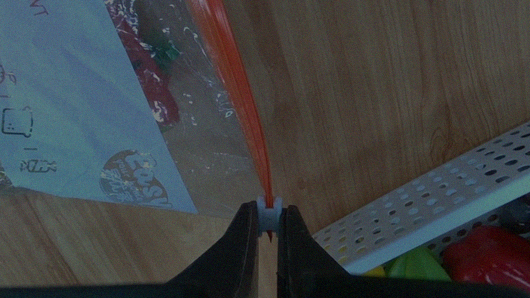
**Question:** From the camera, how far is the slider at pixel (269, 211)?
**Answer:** Roughly 5.3 inches.

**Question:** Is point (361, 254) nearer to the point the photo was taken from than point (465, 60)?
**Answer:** Yep.

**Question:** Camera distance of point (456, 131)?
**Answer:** Roughly 10.1 inches.

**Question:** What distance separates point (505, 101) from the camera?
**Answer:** Roughly 9.8 inches.

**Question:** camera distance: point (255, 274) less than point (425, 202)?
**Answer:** Yep.

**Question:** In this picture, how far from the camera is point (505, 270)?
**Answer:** Roughly 9.0 inches.

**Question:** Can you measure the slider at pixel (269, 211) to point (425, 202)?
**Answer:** Roughly 4.8 inches.

